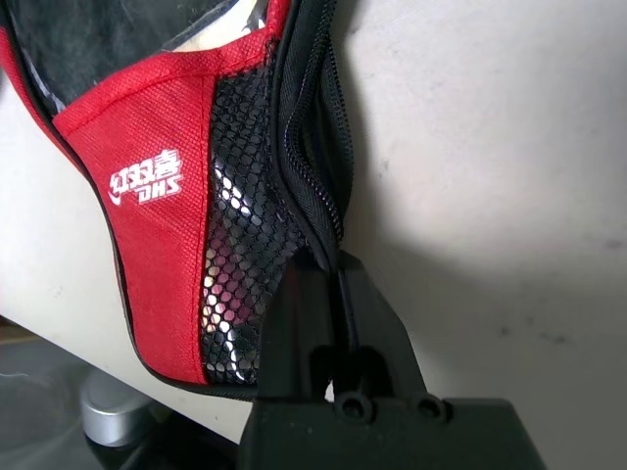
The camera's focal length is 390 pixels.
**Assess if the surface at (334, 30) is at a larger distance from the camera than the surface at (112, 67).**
No

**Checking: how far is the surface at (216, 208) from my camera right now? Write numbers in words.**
Five inches

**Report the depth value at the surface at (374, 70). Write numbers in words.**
Six inches

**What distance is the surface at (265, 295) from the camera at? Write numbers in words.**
Five inches

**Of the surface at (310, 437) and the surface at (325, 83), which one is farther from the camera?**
The surface at (325, 83)

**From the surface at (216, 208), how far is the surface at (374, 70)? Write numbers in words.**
Three inches

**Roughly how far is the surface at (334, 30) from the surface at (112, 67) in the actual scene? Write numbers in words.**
Four inches

